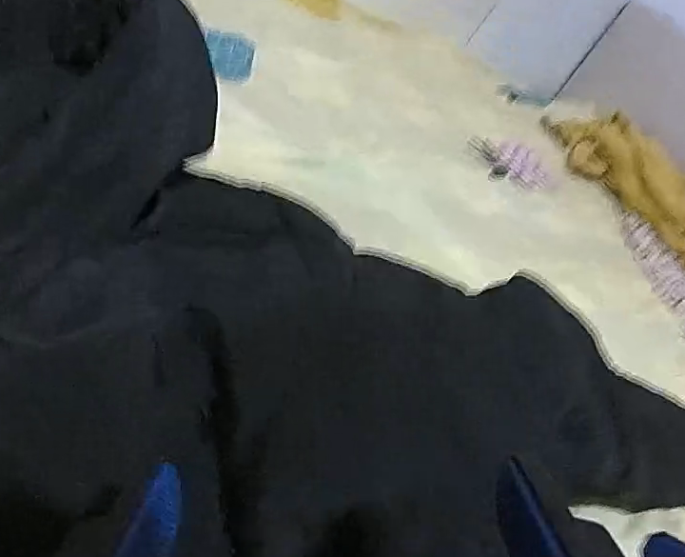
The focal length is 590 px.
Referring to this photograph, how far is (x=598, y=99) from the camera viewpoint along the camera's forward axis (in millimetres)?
1146

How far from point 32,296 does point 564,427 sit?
0.292 m

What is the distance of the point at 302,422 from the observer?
0.222 metres

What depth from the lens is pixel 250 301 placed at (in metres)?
0.254

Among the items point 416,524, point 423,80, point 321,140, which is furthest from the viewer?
point 423,80

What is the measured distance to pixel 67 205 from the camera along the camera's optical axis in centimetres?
25.3

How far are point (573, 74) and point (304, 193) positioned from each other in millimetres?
1006

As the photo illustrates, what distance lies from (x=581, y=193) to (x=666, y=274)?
0.194m

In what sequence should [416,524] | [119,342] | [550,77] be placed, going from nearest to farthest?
[119,342], [416,524], [550,77]

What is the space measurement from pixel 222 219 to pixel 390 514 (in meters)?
0.175

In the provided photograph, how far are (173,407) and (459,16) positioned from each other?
3.202 ft

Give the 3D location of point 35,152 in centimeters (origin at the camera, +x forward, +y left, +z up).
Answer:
(25.2, 14.8, 6.3)

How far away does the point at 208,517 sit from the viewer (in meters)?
0.177

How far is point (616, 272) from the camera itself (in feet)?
2.471

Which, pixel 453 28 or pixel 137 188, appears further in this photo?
pixel 453 28

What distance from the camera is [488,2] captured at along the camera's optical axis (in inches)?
38.32

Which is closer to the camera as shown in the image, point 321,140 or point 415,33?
point 321,140

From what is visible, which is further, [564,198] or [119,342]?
[564,198]

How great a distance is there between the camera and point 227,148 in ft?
1.441

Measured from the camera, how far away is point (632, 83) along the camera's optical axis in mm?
1082

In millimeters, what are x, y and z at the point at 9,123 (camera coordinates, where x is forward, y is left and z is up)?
(256, 168, 81)

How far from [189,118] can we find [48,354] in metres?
0.172

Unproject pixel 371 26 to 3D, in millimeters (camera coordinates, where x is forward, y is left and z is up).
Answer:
(846, -45, 390)
